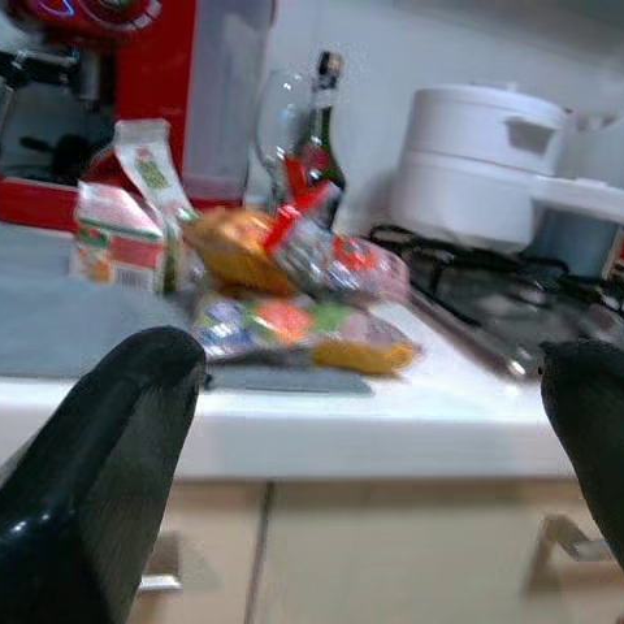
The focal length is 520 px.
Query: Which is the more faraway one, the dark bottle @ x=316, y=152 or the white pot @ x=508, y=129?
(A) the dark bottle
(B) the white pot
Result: A
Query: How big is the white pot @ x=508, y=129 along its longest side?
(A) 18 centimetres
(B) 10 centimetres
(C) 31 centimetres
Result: A
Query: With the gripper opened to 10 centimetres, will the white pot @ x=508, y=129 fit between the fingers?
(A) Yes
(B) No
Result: A
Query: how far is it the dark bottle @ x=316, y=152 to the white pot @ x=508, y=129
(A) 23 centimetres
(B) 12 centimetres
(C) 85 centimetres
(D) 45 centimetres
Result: A
